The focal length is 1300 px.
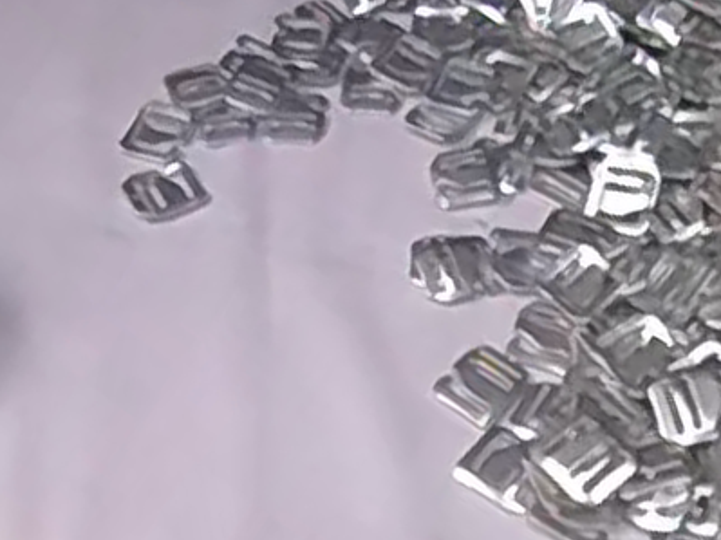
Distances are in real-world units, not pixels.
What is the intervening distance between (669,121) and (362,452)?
0.708 ft

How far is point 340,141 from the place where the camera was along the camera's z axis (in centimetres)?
64.2

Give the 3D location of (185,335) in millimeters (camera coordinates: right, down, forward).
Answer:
(-75, 28, 559)

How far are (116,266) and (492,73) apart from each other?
0.702 ft

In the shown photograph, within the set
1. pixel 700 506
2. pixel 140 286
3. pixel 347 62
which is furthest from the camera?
pixel 347 62

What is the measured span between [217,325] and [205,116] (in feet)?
0.45

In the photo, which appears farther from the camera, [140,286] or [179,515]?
[140,286]

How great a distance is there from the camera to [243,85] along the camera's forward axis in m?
0.66

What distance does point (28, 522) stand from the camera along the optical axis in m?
0.51

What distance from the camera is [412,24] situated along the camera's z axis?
0.69 m

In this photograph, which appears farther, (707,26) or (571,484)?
(707,26)

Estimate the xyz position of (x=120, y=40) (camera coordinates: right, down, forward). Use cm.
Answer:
(-12.7, -12.1, 68.7)

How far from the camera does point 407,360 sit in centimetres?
55.0

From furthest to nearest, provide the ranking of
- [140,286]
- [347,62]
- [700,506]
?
[347,62], [140,286], [700,506]

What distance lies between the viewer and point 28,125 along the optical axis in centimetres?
65.2

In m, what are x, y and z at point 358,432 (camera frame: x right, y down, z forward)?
(-0.001, 0.065, 0.526)

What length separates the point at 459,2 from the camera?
0.69 m

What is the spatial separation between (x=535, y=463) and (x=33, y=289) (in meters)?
0.24

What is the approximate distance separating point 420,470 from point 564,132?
18.5cm

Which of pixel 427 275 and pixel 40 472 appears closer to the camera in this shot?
pixel 40 472

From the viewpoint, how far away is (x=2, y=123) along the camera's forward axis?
656 millimetres

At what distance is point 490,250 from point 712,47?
15.3cm

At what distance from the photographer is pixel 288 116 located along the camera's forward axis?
2.140 ft
